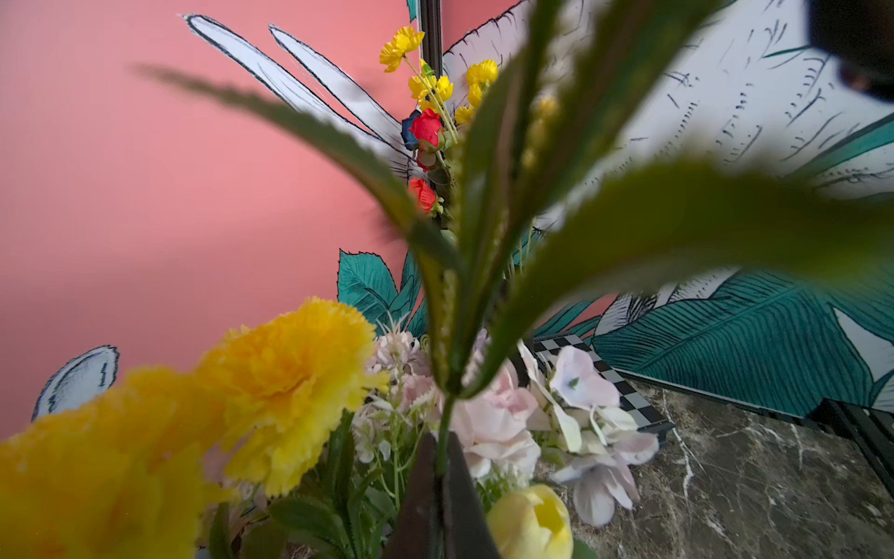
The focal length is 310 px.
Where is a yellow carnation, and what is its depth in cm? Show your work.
Pixel: (287, 371)
Edge pixels: (227, 335), (333, 428)
Apparent size = sqrt((333 - 227)^2 + (428 - 335)^2) = 141 px
Physical size: about 5.0 cm
Distance from the camera = focal length * physical size / apparent size = 310 * 5.0 / 141 = 11.0 cm
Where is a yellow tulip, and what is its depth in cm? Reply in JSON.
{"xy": [529, 522], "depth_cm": 11.3}
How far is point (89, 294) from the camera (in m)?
0.276
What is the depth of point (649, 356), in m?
0.648
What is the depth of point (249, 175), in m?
0.385
